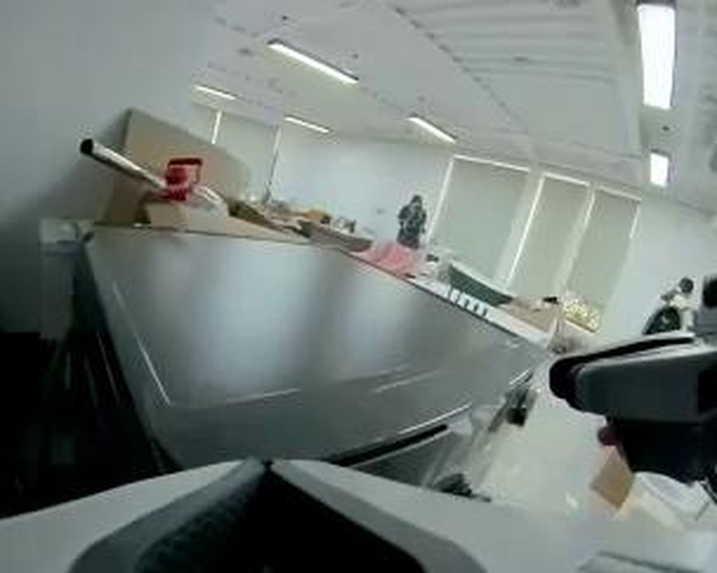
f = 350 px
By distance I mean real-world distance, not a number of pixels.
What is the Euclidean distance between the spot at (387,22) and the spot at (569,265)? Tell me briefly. Looks like 4131 mm.
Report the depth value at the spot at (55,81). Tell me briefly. Looks like 886 mm.
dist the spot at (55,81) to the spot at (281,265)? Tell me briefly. I'd say 1236 mm.
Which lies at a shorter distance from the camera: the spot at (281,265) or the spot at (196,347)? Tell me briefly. The spot at (196,347) is the nearer one.
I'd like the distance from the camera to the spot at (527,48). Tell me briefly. 2700 mm or so.
